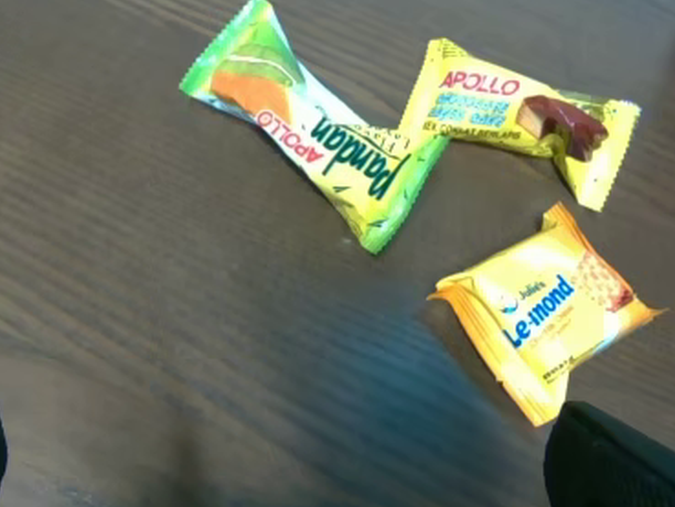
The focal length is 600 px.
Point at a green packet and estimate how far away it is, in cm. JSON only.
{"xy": [366, 163], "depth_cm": 24.0}
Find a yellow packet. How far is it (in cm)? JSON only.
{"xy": [546, 302], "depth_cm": 21.9}
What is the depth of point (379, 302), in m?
0.238
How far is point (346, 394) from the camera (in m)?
0.213
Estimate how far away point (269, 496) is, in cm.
18.9
